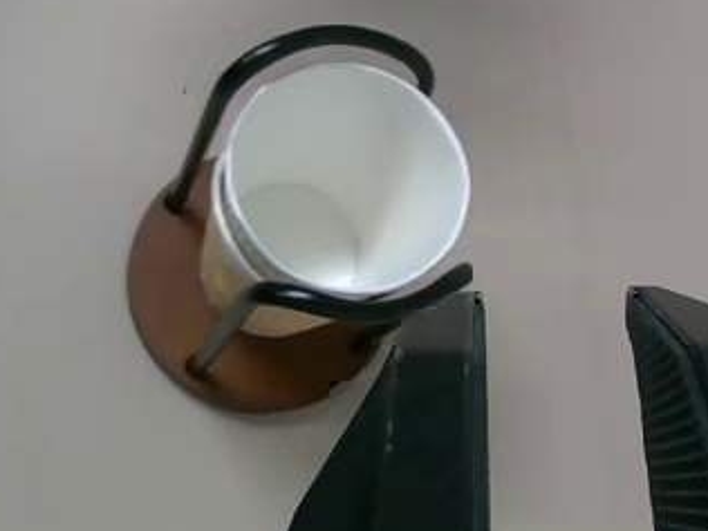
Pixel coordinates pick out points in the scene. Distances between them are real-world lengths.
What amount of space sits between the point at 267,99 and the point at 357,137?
1.61 inches

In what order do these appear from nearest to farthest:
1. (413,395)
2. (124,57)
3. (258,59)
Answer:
(413,395), (258,59), (124,57)

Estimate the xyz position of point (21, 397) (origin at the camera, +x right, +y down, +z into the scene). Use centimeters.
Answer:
(-11.2, 4.4, 31.9)

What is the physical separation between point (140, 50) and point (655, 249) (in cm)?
25.4

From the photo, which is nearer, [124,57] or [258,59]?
[258,59]

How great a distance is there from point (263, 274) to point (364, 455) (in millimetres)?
190

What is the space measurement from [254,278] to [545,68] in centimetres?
23.1

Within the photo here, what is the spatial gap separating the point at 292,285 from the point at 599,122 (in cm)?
24.1

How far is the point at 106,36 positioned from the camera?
363mm

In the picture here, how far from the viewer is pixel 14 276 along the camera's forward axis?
32.8 cm

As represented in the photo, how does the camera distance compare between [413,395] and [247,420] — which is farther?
[247,420]

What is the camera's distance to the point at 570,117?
42.7 centimetres

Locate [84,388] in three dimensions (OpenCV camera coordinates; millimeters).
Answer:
(-93, 43, 326)

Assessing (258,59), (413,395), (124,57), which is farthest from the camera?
(124,57)

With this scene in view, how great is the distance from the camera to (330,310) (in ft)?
0.826

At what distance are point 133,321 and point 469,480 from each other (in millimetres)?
284

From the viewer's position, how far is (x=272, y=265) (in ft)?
0.833

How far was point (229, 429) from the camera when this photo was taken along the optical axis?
0.337 m

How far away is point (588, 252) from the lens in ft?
1.330

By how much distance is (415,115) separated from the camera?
0.927 ft

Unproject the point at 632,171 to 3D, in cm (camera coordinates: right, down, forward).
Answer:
(14.0, -4.7, 43.1)

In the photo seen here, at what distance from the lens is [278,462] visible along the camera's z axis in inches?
13.33
